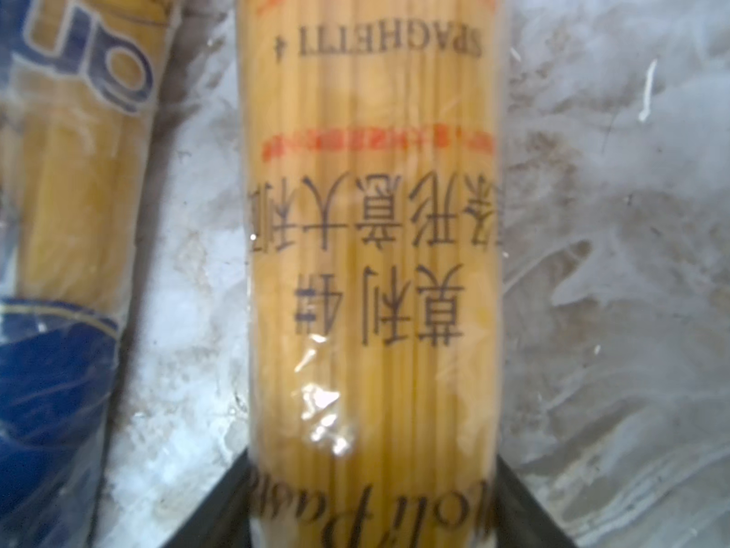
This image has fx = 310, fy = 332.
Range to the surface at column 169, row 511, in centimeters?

10.1 centimeters

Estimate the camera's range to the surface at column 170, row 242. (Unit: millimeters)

99 millimeters

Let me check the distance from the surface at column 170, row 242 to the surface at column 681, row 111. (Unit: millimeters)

165 millimeters

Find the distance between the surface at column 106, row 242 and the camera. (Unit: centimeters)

8.4 centimeters

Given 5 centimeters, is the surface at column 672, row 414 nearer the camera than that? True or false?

false

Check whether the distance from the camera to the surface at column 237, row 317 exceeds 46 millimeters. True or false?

true

